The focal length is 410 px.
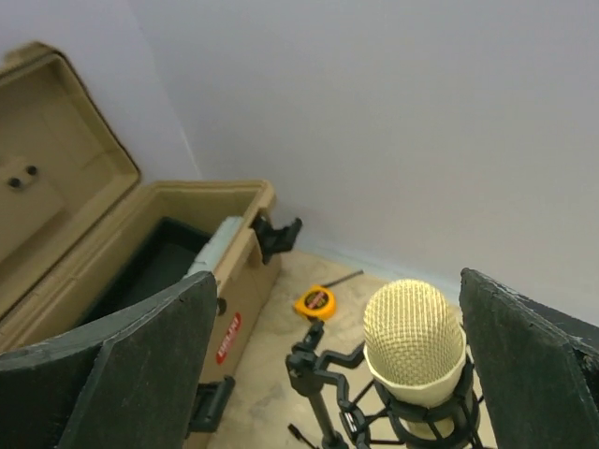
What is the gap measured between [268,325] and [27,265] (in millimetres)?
336

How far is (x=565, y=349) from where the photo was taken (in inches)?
2.99

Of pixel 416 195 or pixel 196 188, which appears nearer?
pixel 416 195

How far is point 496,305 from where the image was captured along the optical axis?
11.1cm

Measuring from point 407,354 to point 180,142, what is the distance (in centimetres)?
75.9

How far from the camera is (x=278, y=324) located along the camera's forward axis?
2.133 ft

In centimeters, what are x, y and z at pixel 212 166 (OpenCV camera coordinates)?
(-17.3, -11.7, 84.8)

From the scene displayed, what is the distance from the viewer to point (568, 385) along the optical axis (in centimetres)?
7.5

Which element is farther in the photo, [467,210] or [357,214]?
[357,214]

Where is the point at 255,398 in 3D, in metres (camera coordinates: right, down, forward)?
(-0.060, 0.238, 0.561)

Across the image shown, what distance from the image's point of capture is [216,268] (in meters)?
0.52

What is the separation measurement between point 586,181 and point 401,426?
0.36 m

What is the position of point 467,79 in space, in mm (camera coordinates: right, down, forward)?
(183, -157, 427)

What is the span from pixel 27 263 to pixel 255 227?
29.9 cm

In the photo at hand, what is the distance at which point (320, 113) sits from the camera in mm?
588

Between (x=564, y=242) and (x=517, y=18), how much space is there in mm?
269

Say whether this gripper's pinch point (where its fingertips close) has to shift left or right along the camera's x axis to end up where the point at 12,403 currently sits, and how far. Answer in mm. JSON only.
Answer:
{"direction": "left", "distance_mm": 53}

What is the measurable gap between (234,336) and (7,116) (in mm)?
411

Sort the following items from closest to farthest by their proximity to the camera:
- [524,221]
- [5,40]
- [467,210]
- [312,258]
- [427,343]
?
[427,343] → [524,221] → [467,210] → [5,40] → [312,258]

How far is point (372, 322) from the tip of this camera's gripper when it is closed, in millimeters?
46

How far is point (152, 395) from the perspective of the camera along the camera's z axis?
101mm

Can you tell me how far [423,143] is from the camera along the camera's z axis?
0.51m

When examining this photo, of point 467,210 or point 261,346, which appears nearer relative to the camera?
point 467,210

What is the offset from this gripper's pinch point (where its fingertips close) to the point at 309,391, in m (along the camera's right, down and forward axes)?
(-0.006, 0.083, 0.123)

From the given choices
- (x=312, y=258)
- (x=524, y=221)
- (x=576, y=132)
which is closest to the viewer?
(x=576, y=132)

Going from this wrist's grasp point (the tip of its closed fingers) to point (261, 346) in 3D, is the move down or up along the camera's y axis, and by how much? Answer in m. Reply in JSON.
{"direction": "down", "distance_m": 0.158}

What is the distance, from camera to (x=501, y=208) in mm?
494
